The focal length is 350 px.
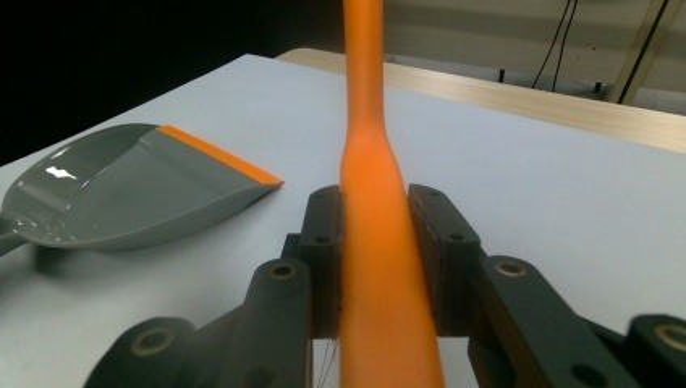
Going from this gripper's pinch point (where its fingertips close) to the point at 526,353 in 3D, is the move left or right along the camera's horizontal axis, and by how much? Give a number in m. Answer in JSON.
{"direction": "right", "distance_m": 0.017}

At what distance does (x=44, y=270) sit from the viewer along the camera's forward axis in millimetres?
234

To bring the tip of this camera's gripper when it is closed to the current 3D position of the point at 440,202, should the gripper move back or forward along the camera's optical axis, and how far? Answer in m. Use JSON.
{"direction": "back", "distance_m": 0.018}

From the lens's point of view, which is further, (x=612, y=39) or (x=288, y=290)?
(x=612, y=39)

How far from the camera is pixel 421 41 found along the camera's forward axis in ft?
4.70

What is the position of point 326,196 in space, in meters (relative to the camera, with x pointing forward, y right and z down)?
(0.104, -0.005, 0.001)

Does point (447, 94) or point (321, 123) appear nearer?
point (321, 123)

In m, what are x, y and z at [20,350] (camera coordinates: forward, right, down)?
(0.192, -0.176, 0.086)

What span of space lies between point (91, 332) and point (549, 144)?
0.34m

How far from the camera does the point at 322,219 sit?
0.287 feet

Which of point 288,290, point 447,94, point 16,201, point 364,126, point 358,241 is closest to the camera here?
point 288,290

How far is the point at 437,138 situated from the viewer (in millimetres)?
300

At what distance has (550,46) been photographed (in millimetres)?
1182

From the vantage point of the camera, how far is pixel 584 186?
0.781ft

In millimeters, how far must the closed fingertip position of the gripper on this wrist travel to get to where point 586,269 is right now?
151

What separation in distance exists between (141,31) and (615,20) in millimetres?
1323

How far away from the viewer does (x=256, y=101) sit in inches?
15.60

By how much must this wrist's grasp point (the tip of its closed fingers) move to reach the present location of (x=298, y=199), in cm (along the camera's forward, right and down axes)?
(14.8, -4.1, -0.2)

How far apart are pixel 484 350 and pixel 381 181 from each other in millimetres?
50

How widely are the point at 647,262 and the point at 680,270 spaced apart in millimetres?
14

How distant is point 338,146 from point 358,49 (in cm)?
16.9

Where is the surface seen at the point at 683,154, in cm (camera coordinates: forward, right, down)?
(25.1, 24.5, -2.8)

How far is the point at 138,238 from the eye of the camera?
222 millimetres

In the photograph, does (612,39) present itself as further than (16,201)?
Yes

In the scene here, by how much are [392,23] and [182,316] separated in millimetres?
1517

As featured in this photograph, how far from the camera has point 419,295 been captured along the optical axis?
0.08 meters

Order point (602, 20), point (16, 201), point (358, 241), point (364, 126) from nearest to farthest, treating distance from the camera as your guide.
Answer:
point (358, 241), point (364, 126), point (16, 201), point (602, 20)
